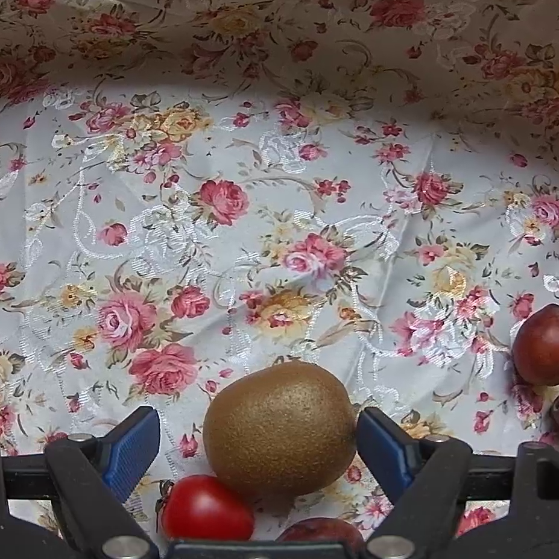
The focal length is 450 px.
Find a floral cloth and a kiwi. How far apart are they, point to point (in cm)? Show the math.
Floral cloth: pixel (87, 169), depth ~ 22.5 cm
Kiwi: pixel (278, 433), depth ~ 14.8 cm
Offset in the image plane ~ 15.6 cm
Depth offset = 22.5 - 14.8 = 7.7 cm
Straight-line distance = sqrt(offset in the image plane**2 + depth offset**2) = sqrt(15.6**2 + 7.7**2) = 17.4 cm
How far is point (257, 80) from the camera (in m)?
0.25
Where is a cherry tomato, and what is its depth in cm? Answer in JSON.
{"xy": [201, 506], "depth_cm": 15.5}
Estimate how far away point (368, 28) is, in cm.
20.8
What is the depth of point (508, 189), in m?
0.23
